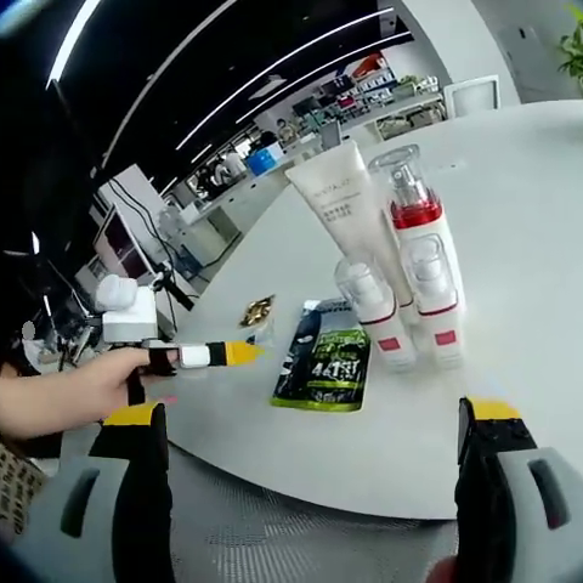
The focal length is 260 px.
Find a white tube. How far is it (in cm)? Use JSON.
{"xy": [333, 182], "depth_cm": 17.5}
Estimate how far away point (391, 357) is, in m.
0.199
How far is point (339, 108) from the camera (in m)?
3.882
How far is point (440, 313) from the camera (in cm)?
14.8
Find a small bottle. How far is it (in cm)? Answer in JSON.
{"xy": [360, 279], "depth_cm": 15.8}
